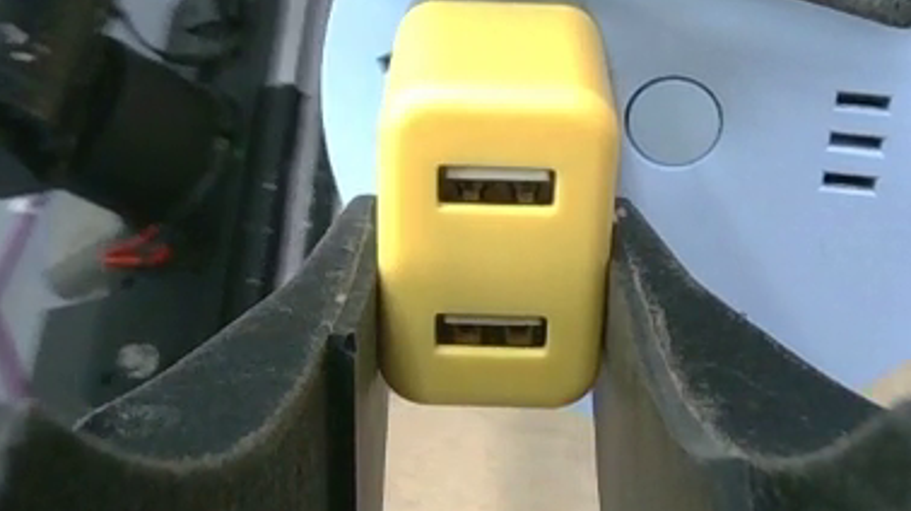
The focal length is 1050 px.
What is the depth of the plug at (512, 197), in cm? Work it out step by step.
Actual size ≈ 2.5 cm
Edge pixels: (377, 197), (613, 197)
Size in pixels = 613 - 377 = 236 px
Distance from the camera = focal length · actual size / size in pixels = 1050 · 2.5 / 236 = 11.1 cm
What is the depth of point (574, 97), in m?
0.108
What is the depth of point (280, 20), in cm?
47.1
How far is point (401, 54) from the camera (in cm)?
11.8
